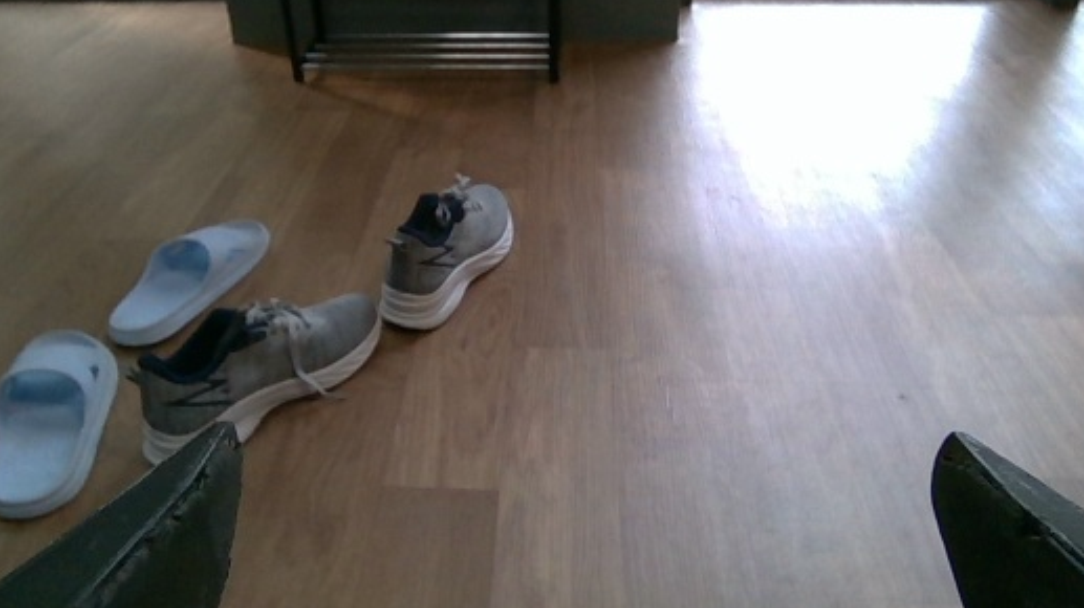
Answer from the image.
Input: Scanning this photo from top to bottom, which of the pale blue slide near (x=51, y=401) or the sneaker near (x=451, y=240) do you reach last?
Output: the pale blue slide
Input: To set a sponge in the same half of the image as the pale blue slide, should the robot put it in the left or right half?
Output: left
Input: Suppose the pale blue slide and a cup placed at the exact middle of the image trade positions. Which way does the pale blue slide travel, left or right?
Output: right
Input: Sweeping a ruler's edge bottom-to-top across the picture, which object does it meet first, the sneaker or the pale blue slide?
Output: the pale blue slide
